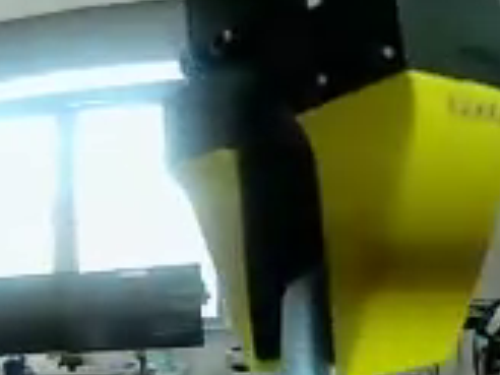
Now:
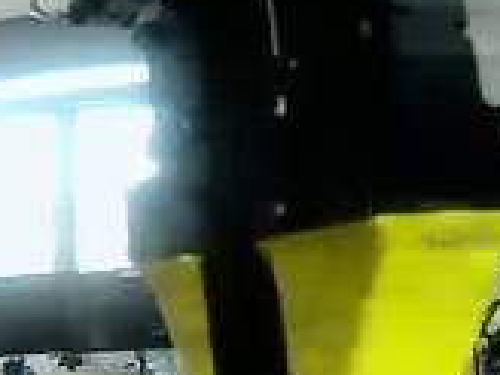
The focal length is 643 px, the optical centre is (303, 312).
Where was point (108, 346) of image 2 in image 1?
[108, 345]
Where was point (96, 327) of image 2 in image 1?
[96, 326]
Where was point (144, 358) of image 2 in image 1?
[144, 358]
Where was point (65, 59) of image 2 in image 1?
[66, 58]
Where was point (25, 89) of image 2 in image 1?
[26, 90]
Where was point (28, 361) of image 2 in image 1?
[29, 361]
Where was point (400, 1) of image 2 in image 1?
moved
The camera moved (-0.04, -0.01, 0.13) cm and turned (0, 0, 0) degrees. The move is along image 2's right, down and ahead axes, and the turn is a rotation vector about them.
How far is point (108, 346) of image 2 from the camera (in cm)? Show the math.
Same point in image 1: (108, 345)
Lens distortion: too large to triangulate
Estimated depth ≈ 248.1 cm
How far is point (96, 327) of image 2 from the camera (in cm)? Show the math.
Same point in image 1: (96, 326)
Lens distortion: too large to triangulate
Estimated depth ≈ 248.3 cm
